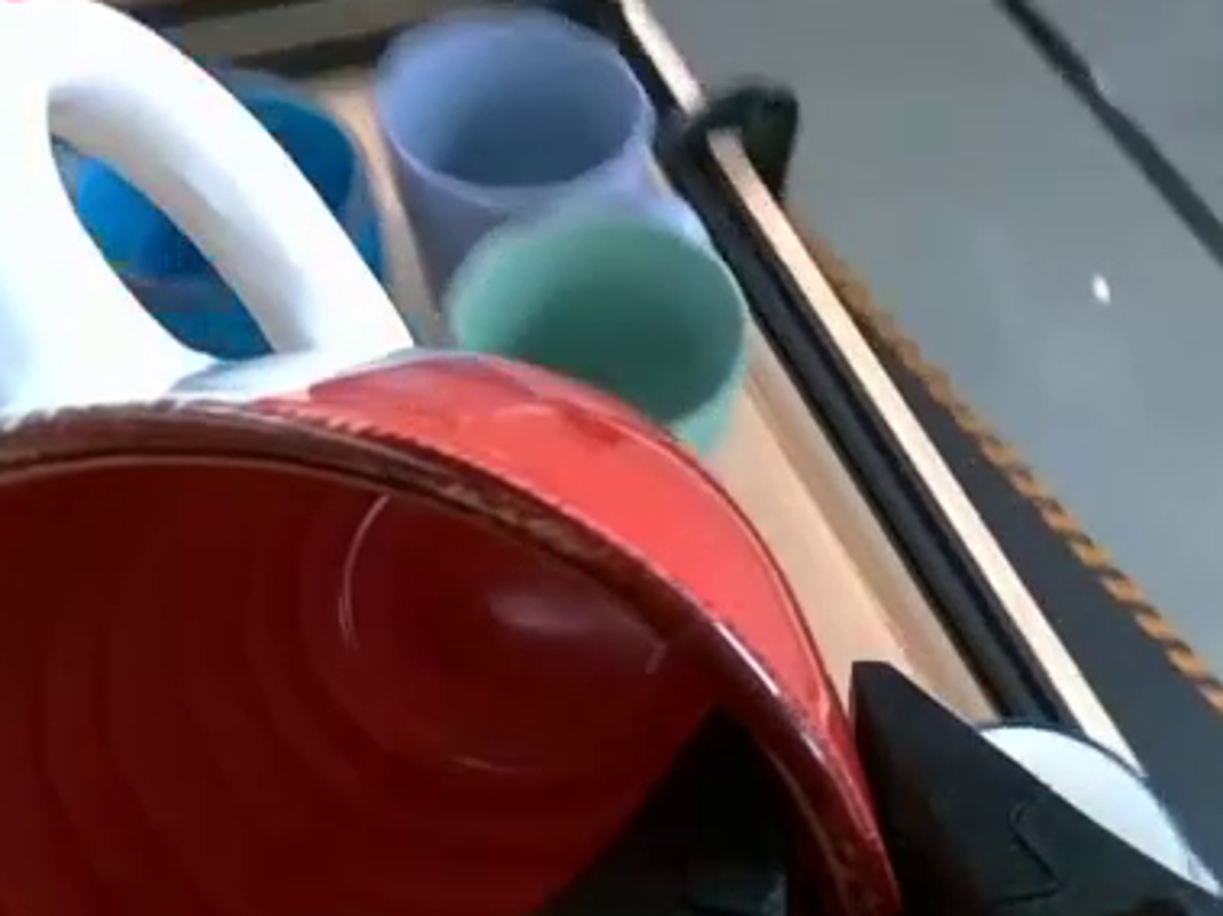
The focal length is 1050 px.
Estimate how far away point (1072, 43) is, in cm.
200.3
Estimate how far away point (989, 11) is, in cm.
202.1
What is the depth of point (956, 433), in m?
1.497
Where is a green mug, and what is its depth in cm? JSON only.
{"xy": [592, 295], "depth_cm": 34.6}
